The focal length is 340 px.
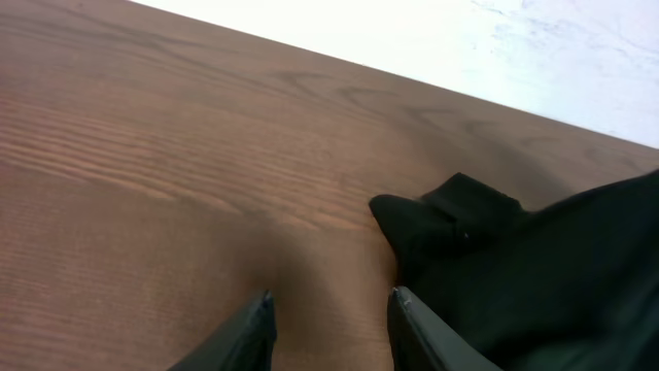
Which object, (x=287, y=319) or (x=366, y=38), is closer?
(x=287, y=319)

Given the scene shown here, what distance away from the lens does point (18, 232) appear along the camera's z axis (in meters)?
0.253

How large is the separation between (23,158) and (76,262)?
123 mm

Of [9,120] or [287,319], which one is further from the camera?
[9,120]

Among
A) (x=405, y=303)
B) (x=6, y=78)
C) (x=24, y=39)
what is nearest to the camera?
(x=405, y=303)

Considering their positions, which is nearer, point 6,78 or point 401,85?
point 6,78

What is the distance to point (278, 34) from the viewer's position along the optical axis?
0.545m

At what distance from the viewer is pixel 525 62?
1.827 feet

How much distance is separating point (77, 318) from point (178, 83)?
289 millimetres

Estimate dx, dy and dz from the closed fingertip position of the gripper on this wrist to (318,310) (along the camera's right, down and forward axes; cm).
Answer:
(-1.1, 7.0, 18.2)

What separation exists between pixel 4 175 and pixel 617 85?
33.29 inches

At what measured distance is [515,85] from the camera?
588 millimetres

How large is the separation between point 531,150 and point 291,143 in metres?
0.397

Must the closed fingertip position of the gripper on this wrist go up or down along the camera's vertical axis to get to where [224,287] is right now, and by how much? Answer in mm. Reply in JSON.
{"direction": "down", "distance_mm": 48}

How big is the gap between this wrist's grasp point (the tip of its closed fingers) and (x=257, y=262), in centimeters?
20.8

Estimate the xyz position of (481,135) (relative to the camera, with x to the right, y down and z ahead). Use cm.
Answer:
(23.5, -8.0, 52.8)

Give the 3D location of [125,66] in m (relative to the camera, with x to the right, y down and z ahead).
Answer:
(-0.258, -0.148, 0.411)

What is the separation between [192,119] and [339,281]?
0.247 metres

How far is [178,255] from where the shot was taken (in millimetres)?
275

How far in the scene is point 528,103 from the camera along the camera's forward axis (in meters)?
0.614

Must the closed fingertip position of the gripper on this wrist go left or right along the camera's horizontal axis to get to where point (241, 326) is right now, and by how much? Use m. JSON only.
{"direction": "left", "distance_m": 0.018}

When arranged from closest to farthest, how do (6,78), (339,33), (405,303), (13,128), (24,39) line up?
1. (405,303)
2. (13,128)
3. (6,78)
4. (24,39)
5. (339,33)

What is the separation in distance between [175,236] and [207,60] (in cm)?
28.5

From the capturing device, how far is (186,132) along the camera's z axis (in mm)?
367

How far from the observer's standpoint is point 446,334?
66 millimetres

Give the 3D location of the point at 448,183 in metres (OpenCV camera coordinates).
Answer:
(0.142, -0.003, 0.409)

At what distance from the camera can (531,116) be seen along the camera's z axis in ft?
2.040
